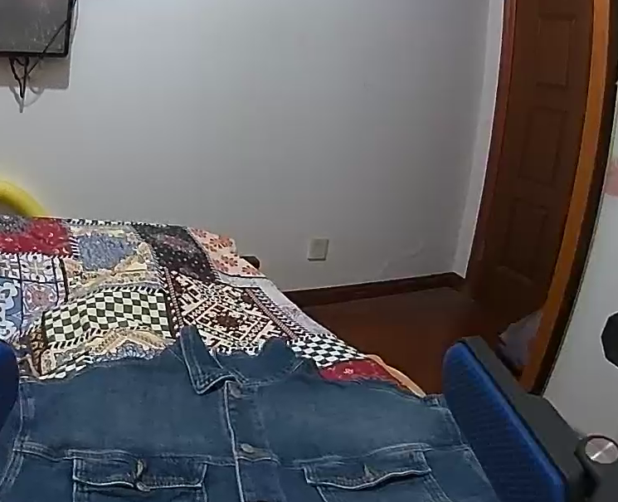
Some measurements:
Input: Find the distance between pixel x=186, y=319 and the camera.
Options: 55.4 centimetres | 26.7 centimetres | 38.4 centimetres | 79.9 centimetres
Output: 79.9 centimetres
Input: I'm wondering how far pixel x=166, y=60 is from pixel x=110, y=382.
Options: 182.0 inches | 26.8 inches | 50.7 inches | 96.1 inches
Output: 50.7 inches
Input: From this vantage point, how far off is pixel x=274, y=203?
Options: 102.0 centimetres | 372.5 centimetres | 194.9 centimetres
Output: 194.9 centimetres
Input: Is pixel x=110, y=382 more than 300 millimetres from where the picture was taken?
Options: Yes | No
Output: Yes
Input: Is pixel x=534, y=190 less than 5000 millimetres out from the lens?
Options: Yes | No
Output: Yes
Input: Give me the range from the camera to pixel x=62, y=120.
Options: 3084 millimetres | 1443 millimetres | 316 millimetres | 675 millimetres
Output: 1443 millimetres
